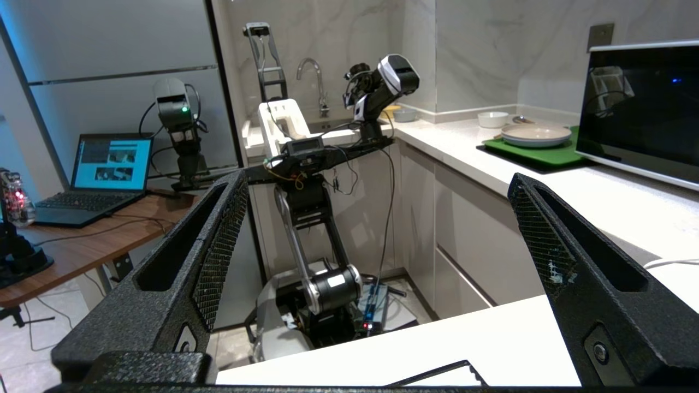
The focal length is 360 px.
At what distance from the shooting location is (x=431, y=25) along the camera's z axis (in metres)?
1.486

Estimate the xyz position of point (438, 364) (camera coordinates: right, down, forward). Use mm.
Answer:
(94, 175, 383)

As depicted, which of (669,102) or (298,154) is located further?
(298,154)

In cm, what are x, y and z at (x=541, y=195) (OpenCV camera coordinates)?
(6.3, -0.3, 11.7)

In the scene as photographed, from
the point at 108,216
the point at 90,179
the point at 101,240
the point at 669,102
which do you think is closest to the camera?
the point at 669,102

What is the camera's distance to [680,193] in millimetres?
703

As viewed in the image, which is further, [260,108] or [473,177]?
[260,108]

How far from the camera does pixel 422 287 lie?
5.436ft

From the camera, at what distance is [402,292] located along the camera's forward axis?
175.1 cm

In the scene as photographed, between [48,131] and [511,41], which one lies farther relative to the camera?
[511,41]

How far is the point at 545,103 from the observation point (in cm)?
146.6

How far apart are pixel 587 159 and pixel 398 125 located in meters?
0.858

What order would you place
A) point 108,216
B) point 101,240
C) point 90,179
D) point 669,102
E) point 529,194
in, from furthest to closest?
point 90,179 → point 108,216 → point 101,240 → point 669,102 → point 529,194

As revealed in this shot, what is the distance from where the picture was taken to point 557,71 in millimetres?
1374

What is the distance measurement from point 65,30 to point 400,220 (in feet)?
5.048

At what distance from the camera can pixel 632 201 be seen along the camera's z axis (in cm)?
69.7

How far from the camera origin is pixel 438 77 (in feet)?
5.009

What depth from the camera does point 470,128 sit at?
4.700 feet

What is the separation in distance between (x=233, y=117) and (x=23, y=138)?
2.497 feet

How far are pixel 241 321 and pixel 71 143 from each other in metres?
1.083

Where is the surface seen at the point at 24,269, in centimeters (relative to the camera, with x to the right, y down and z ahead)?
(-71.6, 14.6, 76.8)

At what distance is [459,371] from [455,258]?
3.085 feet

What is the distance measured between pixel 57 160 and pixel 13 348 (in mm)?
1134
